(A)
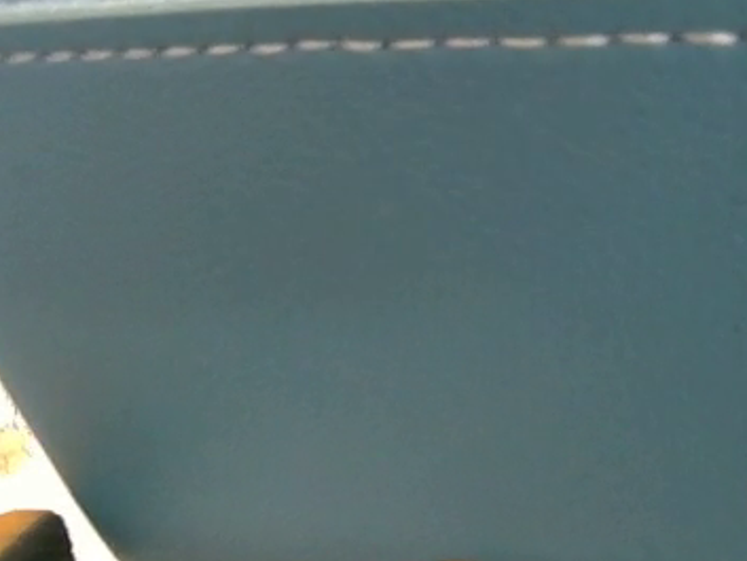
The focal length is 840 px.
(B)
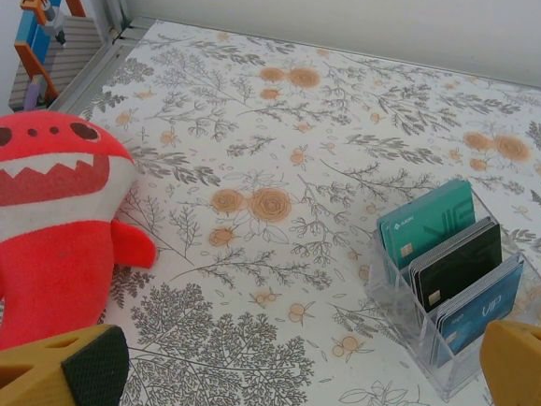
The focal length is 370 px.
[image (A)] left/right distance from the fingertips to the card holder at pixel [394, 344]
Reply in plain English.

Centering the tool tip on the card holder at pixel [394, 344] calls for a sideways translation of 0.001 m to the left.

